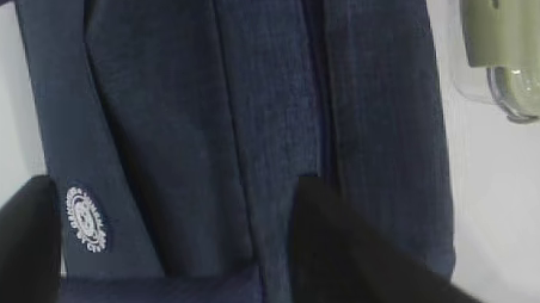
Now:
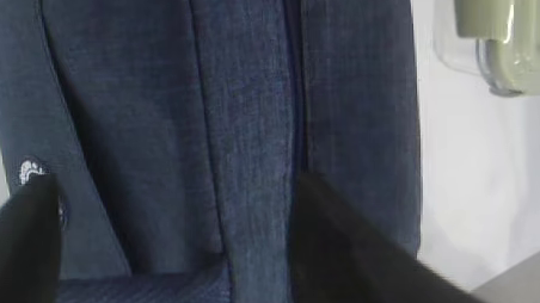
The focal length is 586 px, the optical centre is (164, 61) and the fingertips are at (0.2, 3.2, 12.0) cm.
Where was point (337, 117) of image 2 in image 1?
[364, 135]
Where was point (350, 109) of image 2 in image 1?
[376, 126]
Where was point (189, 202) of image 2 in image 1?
[220, 207]
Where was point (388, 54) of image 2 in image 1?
[410, 72]
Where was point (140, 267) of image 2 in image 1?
[174, 272]
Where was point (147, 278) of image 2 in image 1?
[181, 280]
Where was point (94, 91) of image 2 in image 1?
[133, 111]
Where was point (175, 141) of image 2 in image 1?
[205, 150]
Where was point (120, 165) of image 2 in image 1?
[156, 180]
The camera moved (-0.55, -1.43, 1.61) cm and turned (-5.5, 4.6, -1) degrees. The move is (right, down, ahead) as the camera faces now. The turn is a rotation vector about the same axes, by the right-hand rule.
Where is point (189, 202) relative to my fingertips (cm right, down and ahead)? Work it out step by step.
Match in image 1: (220, 207)
Lens distortion: small
With the camera's turn undone = (220, 207) rotated by (5.5, -4.6, 1) degrees = (170, 148)
Shift in y = 148 - 202 = -54 px
Pixels from centre = 148 - 61 = 87 px
Depth = (focal length × move down - pixels from centre × move ahead) / shift = (586 × (-1.43) - 87 × 1.61) / (-54) = (-837.98 - 140.07) / (-54) = -978.05 / (-54) = 18.1 cm
Right of the camera = (x - centre x) × depth / focal length = (189 - 164) × 18.1 / 586 = 0.8 cm
Down from the camera = (y - centre y) × depth / focal length = (202 - 61) × 18.1 / 586 = 4.4 cm
Offset = (right, down, depth) - fingertips = (0.8, 4.4, 18.1) - (0.2, 3.2, 12.0) = (0.6, 1.2, 6.1) cm
Is that point where the fingertips would close? no
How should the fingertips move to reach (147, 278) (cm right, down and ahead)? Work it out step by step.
Match in image 1: (181, 280)
Lens distortion: small
With the camera's turn undone = (181, 280) rotated by (5.5, -4.6, 1) degrees = (131, 218)
Shift in y = 218 - 278 = -60 px
Pixels from centre = 218 - 61 = 157 px
Depth = (focal length × move down - pixels from centre × move ahead) / shift = (586 × (-1.43) - 157 × 1.61) / (-60) = (-837.98 - 252.77) / (-60) = -1090.75 / (-60) = 18.2 cm
Right of the camera = (x - centre x) × depth / focal length = (147 - 164) × 18.2 / 586 = -0.5 cm
Down from the camera = (y - centre y) × depth / focal length = (278 - 61) × 18.2 / 586 = 6.7 cm
Offset = (right, down, depth) - fingertips = (-0.5, 6.7, 18.2) - (0.2, 3.2, 12.0) = (-0.7, 3.5, 6.2) cm
Is that point where the fingertips would close? no
